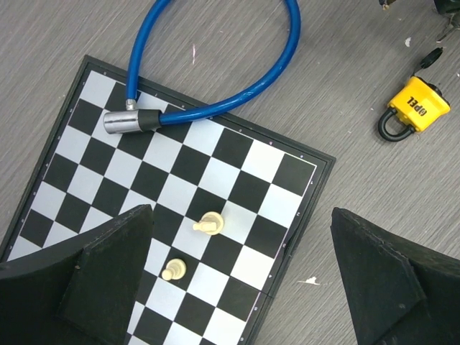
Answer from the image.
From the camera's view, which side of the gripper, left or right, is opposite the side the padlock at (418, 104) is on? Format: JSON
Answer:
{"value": "left"}
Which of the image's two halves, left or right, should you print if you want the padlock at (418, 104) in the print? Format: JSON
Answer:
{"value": "right"}
